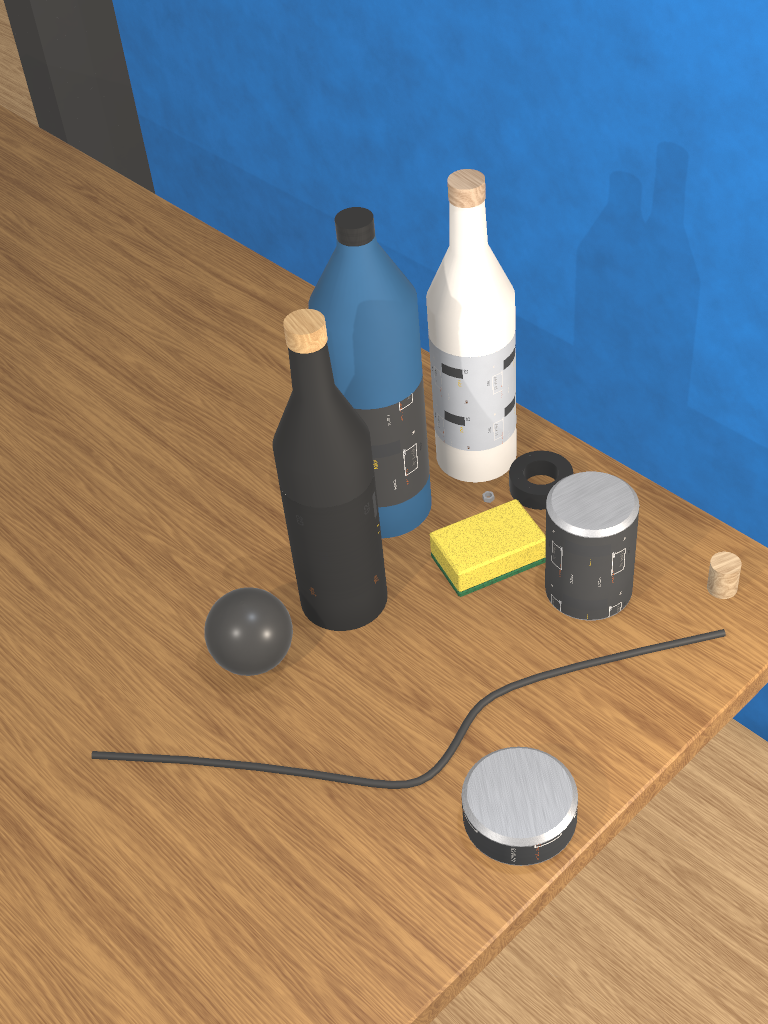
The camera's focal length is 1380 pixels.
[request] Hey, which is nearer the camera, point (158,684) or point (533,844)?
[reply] The closer one is point (533,844).
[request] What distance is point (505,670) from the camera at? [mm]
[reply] Around 1133 mm.
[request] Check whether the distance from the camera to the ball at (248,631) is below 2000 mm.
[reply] Yep
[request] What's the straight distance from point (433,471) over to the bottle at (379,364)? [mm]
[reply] Approximately 220 mm.
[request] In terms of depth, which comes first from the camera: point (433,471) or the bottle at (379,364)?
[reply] It's the bottle at (379,364).
